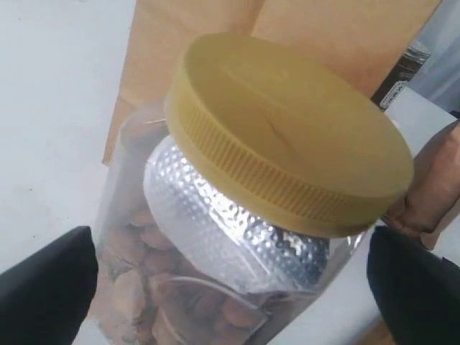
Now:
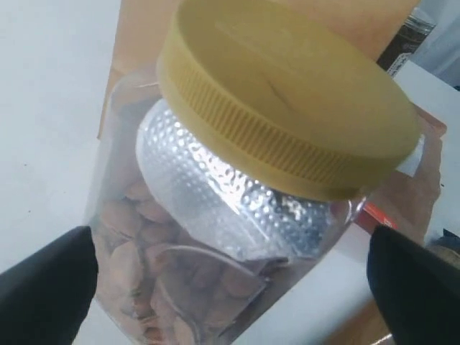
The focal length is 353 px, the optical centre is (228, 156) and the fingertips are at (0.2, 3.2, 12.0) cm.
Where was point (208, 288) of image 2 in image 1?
[209, 317]
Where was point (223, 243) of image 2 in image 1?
[225, 276]
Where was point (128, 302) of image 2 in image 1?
[130, 330]
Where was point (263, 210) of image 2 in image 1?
[265, 245]
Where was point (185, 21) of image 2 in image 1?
[192, 64]
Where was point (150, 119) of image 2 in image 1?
[158, 154]
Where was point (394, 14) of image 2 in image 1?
[387, 52]
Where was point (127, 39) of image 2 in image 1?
[136, 70]
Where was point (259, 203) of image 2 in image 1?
[261, 238]
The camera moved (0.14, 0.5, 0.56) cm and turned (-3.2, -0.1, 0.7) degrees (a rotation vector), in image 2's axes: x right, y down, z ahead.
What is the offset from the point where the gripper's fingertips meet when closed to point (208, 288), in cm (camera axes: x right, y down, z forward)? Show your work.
Match in image 1: (209, 317)
Lens distortion: small
Without the rotation = (209, 317) rotated by (3.2, 0.1, -0.7) degrees = (212, 294)
Disparity in y = 294 - 288 = 6 px, too small to triangulate
Depth ≈ 14.6 cm
Right of the camera = (x - centre x) × depth / focal length = (208 - 228) × 14.6 / 353 = -0.8 cm
Down from the camera = (y - centre y) × depth / focal length = (288 - 156) × 14.6 / 353 = 5.5 cm
From the fingertips = (right, down, depth) - fingertips = (-0.8, 5.5, 14.6) - (0.2, 3.2, 12.0) = (-1.0, 2.3, 2.6) cm
Between the fingers? no
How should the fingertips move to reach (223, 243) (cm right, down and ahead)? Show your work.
Match in image 1: (225, 276)
Lens distortion: small
Without the rotation = (225, 276) rotated by (3.2, 0.1, -0.7) degrees = (227, 254)
Disparity in y = 254 - 243 = 11 px
Pixels from centre = 254 - 156 = 98 px
Depth = (focal length × move down - pixels from centre × move ahead) / disparity = (353 × 0.5 - 98 × 0.56) / 11 = (176.5 - 54.88) / 11 = 121.62 / 11 = 11.1 cm
Right of the camera = (x - centre x) × depth / focal length = (223 - 228) × 11.1 / 353 = -0.2 cm
Down from the camera = (y - centre y) × depth / focal length = (243 - 156) × 11.1 / 353 = 2.7 cm
From the fingertips = (right, down, depth) - fingertips = (-0.2, 2.7, 11.1) - (0.2, 3.2, 12.0) = (-0.4, -0.5, -0.9) cm
Between the fingers? yes
